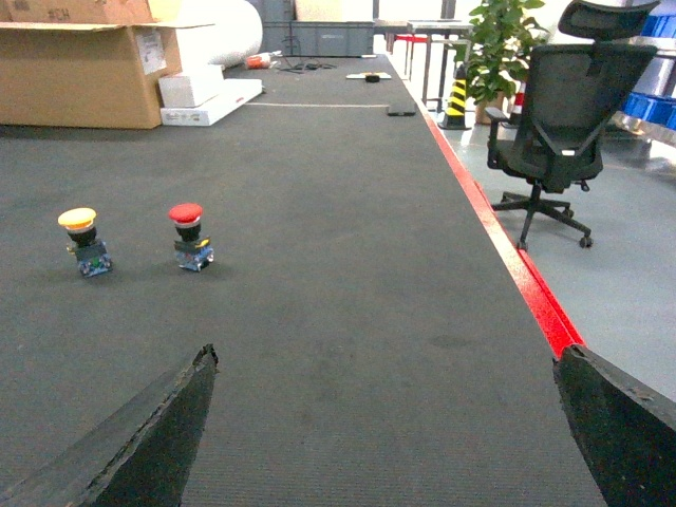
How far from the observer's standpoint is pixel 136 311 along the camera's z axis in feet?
1.52

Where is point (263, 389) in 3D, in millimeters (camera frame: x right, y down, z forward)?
(-71, 111, 371)

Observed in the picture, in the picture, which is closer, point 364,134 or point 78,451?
point 78,451

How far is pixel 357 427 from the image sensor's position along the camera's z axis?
0.34 meters

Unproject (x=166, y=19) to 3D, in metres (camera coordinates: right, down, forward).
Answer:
(-0.526, -0.723, 1.250)

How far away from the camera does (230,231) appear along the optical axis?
0.63m

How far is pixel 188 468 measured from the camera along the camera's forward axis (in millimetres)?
87

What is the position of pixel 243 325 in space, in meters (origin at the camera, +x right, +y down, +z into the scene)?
(-0.105, 0.066, 0.444)

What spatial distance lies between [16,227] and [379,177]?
61.3cm

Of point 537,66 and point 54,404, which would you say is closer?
point 54,404

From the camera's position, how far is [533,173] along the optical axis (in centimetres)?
210.2

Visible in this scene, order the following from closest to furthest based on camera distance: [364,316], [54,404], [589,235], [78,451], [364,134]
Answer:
[78,451]
[54,404]
[364,316]
[364,134]
[589,235]

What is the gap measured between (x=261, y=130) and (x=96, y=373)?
884mm

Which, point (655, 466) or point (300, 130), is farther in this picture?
point (300, 130)

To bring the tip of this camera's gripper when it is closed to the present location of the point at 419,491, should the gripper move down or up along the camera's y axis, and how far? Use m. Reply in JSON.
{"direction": "down", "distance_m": 0.138}

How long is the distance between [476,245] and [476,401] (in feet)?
0.98

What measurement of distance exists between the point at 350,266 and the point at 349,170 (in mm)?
383

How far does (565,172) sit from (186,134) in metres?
1.75

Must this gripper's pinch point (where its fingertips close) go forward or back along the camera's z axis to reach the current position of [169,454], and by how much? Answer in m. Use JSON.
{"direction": "back", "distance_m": 0.023}

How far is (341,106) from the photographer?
1433 millimetres

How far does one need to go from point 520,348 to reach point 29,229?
2.279ft

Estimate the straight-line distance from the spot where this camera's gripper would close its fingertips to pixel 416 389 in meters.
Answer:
0.29

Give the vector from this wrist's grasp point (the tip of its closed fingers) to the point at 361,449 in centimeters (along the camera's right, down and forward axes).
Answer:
(0.4, 11.9, 22.2)

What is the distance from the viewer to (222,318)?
454mm

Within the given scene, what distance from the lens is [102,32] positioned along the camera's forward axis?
3.329 feet

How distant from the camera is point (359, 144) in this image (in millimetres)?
1038

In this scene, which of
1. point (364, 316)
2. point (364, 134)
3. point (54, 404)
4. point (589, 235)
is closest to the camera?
point (54, 404)
